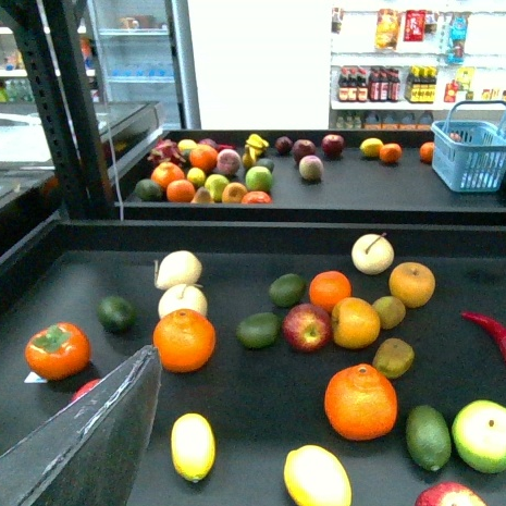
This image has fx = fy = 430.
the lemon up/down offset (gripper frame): Down: 39 centimeters.
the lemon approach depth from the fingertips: 23 centimeters.
